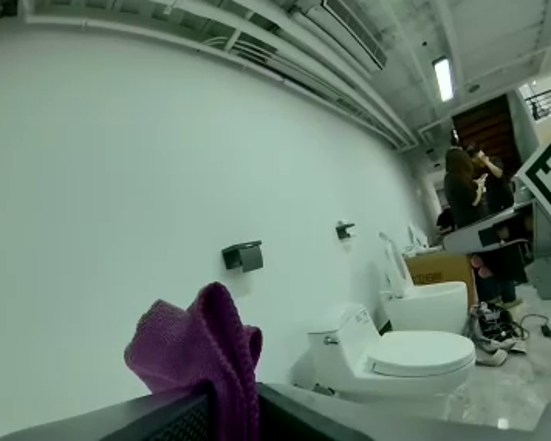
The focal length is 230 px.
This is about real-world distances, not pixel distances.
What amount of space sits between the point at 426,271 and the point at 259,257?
79.64 inches

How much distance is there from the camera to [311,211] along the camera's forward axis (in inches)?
69.93

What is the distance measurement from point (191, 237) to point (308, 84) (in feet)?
7.385

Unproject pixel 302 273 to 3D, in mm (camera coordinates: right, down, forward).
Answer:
(177, 327, 1472)

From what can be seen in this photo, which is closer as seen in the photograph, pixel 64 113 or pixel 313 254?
pixel 64 113

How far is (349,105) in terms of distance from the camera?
3.161m

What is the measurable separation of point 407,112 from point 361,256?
11.921 feet

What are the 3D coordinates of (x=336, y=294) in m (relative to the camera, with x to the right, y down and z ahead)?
(0.465, 0.534, 1.687)

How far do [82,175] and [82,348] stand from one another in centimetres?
66.7

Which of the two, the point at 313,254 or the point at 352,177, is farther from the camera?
the point at 352,177

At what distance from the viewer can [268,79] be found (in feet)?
6.808

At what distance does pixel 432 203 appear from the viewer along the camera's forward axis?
5728 mm

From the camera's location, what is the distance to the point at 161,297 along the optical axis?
81.2 cm

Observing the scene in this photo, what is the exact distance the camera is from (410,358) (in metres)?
0.828

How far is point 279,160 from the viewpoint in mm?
1699

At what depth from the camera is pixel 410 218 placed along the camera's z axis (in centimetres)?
414.1

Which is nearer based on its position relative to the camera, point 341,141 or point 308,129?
point 308,129
